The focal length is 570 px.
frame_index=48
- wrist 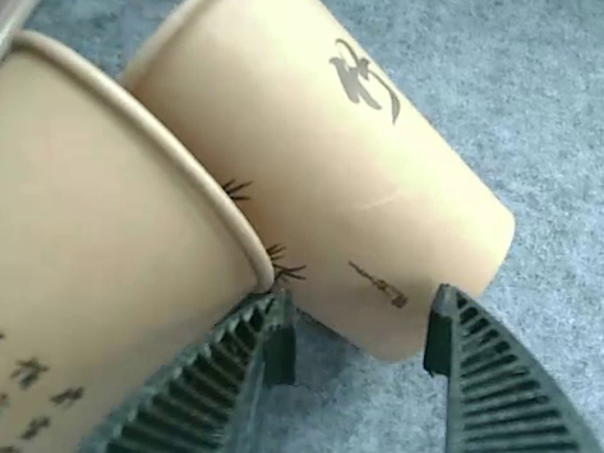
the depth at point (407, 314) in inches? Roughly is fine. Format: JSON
{"estimate_in": 5}

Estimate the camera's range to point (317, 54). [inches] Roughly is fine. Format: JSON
{"estimate_in": 5}

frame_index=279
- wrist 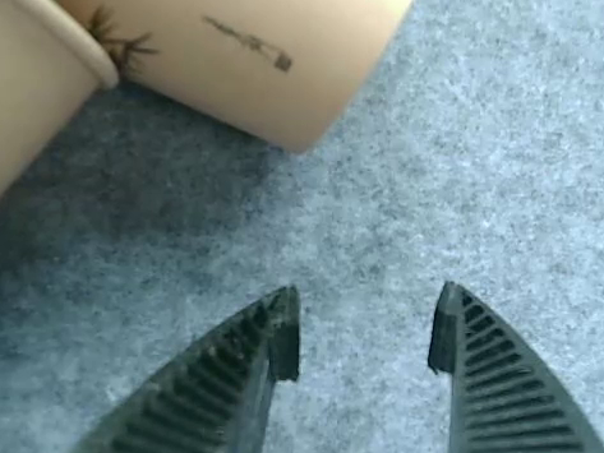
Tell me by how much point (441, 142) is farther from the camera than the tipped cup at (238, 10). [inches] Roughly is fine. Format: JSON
{"estimate_in": 2}

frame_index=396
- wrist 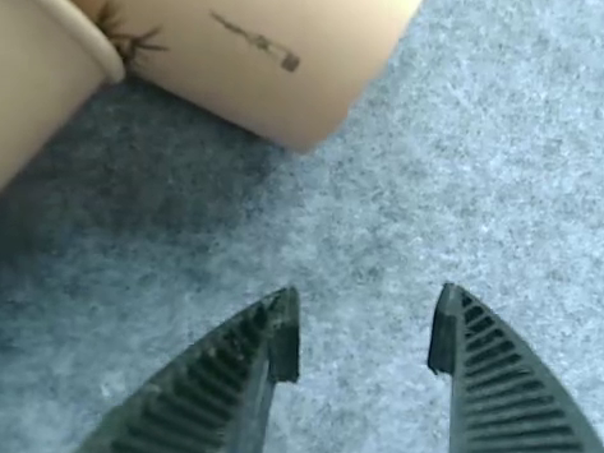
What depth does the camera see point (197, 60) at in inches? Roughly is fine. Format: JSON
{"estimate_in": 4}

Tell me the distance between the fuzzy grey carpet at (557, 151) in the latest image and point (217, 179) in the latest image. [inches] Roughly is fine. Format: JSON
{"estimate_in": 4}

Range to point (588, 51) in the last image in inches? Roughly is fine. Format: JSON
{"estimate_in": 7}

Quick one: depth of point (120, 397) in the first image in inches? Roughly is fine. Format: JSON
{"estimate_in": 4}

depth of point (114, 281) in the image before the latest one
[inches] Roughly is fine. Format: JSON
{"estimate_in": 5}

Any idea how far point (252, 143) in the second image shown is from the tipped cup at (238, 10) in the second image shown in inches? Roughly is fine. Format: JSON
{"estimate_in": 2}

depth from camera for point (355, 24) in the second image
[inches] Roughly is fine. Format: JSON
{"estimate_in": 4}

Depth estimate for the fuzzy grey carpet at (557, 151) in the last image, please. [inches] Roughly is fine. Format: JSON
{"estimate_in": 6}

